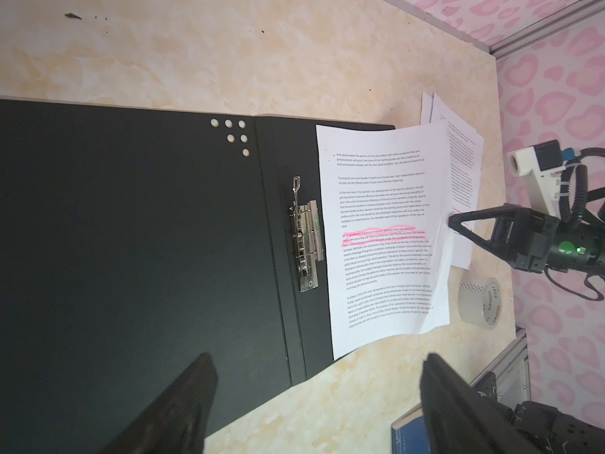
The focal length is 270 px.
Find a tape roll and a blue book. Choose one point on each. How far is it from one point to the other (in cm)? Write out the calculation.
Tape roll: pixel (480, 300), depth ≈ 52.2 cm
Blue book: pixel (409, 430), depth ≈ 43.2 cm
Difference in the image plane ≈ 24.2 cm
Depth difference = 52.2 − 43.2 = 9.0 cm
Total distance = √(difference in the image plane² + depth difference²) = √(24.2² + 9.0²) = 25.8 cm
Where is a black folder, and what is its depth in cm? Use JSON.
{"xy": [123, 254], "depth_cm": 23.3}
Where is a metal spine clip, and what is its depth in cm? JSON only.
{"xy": [307, 228], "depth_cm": 33.4}
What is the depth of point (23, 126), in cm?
20.1
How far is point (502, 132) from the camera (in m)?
0.747
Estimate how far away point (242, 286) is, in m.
0.293
